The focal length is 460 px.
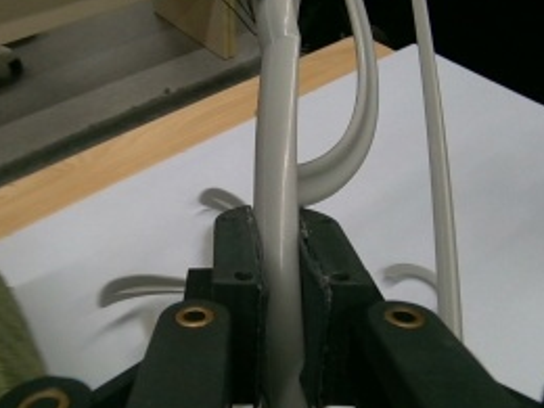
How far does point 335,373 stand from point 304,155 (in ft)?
1.413

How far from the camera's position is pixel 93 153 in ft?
1.704

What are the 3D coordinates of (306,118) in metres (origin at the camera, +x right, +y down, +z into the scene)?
(0.039, -0.101, 0.549)

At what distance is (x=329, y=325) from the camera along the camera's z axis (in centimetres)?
7.9

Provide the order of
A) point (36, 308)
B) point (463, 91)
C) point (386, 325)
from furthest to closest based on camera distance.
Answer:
point (463, 91) > point (36, 308) > point (386, 325)

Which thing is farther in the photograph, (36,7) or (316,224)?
(36,7)

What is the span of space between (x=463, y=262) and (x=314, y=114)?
0.243 meters

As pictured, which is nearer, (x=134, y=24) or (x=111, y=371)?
(x=111, y=371)

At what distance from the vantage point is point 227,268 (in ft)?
0.273

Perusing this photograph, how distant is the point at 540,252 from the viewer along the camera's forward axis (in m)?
0.426

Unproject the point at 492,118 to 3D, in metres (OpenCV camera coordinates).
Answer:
(0.255, -0.100, 0.560)

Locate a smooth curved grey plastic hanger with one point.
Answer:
(279, 157)

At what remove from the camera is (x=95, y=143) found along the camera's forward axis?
4.661 feet

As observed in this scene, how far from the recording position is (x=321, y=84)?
623 millimetres

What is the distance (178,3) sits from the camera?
1854mm

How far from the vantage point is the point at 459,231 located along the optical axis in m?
0.439

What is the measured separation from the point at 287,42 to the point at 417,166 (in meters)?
0.407

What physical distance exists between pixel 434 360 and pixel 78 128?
1.584 m
